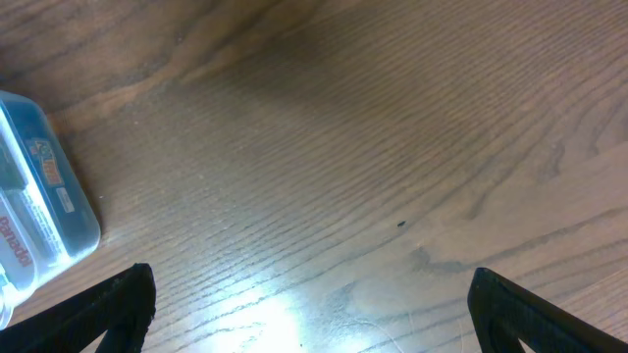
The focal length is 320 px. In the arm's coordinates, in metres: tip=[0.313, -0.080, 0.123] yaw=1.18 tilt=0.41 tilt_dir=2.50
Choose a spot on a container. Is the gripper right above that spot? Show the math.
Container: pixel (49, 224)
Spot straight below the gripper: (291, 218)
Error right in the image ≈ -0.142 m
Error up in the image ≈ 0.003 m
Image right, in the arm's axes = (cos(yaw), sin(yaw)) = (cos(1.18), sin(1.18)) = (0.381, 0.925)
Image up, in the arm's axes = (-sin(yaw), cos(yaw)) = (-0.925, 0.381)
Move = error right × image right + error up × image up = -0.142 × (0.381, 0.925) + 0.003 × (-0.925, 0.381) = (-0.057, -0.130) m
Target = tip + move = (0.313, -0.080) + (-0.057, -0.130) = (0.256, -0.210) m
Distance to move = √((-0.057)² + (-0.130)²) = 0.142 m
Lined up (within 0.02 m)? 0.142 ≥ 0.02, so no
